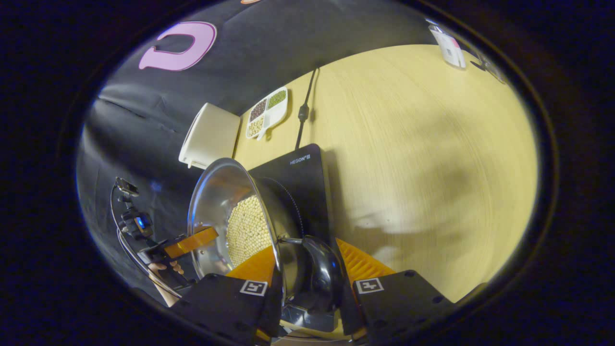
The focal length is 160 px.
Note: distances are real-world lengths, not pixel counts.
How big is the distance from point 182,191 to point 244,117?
0.519 meters

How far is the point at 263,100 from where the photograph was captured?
40.4 centimetres

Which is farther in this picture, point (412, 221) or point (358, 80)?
point (358, 80)

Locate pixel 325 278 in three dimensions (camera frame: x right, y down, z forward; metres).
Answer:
(0.011, 0.078, 0.083)

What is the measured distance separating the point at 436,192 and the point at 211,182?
1.118 feet

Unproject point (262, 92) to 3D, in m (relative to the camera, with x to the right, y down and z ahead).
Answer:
(-0.150, -0.310, 0.411)

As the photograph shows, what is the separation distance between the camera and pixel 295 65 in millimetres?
321

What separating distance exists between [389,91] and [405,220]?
240 millimetres

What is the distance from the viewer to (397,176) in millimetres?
178

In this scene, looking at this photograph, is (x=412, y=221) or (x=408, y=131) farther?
(x=408, y=131)

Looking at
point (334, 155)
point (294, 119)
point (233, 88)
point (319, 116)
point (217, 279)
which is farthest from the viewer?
point (233, 88)

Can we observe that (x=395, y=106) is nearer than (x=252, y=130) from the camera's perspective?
Yes

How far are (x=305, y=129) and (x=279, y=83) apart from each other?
24.9 cm

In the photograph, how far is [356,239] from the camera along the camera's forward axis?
0.188m

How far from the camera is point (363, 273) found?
0.259ft

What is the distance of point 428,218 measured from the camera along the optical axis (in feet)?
0.453

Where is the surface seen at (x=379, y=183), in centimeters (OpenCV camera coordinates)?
(9.6, 1.0, 19.1)

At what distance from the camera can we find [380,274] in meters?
0.073

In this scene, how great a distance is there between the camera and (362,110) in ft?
0.759

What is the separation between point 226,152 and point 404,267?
526 millimetres

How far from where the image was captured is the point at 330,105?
27.4 centimetres

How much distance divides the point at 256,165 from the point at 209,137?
0.201m

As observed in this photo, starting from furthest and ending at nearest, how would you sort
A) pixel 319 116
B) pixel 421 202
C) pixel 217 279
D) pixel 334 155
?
pixel 319 116
pixel 334 155
pixel 421 202
pixel 217 279
